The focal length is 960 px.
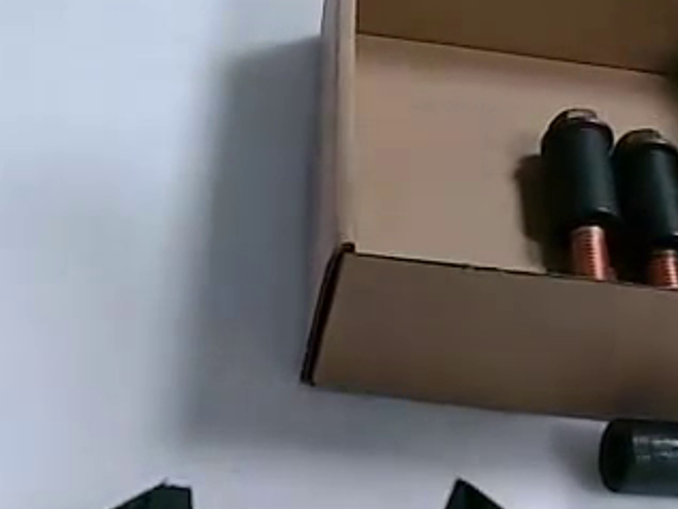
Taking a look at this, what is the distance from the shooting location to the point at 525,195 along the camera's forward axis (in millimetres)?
315

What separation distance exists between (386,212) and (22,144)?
11.5cm

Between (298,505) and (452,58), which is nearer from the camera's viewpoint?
(298,505)

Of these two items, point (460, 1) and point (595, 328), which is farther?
point (460, 1)

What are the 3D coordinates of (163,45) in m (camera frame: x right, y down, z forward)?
(-0.062, -0.073, 0.346)

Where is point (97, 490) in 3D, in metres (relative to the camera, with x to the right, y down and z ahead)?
(-0.056, 0.055, 0.217)

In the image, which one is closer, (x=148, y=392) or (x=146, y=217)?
(x=148, y=392)

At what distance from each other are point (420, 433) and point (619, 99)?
0.169m

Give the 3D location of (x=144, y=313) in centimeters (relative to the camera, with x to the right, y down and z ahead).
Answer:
(-5.3, 1.6, 25.8)

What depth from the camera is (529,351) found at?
236 mm

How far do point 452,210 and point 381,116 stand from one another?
47 millimetres

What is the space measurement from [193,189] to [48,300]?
6.2cm

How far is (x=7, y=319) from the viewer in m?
0.248

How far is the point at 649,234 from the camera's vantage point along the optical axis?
289mm

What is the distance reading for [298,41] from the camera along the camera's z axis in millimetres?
360

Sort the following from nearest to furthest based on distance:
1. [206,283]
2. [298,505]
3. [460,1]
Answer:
1. [298,505]
2. [206,283]
3. [460,1]

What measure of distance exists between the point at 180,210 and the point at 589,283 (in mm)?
126

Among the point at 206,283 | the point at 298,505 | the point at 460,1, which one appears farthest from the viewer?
the point at 460,1

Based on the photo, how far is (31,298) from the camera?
255 millimetres

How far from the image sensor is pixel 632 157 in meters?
0.308

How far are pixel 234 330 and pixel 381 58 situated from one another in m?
0.137

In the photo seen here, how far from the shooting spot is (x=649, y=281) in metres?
0.286

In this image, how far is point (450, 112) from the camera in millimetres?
339
